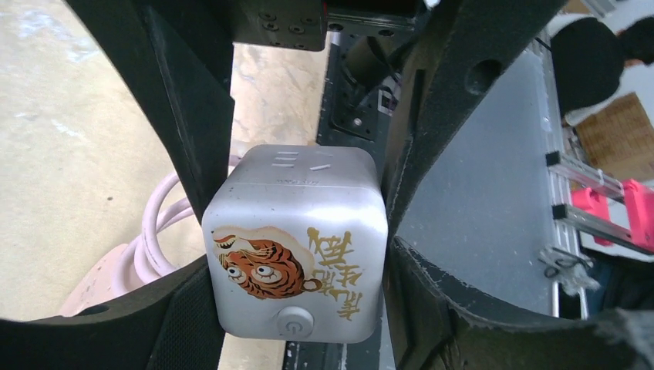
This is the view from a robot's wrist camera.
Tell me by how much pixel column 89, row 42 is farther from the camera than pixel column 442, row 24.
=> about 23.4 cm
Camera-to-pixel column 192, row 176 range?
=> about 10.7 cm
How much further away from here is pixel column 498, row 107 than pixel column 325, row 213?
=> about 54.1 cm
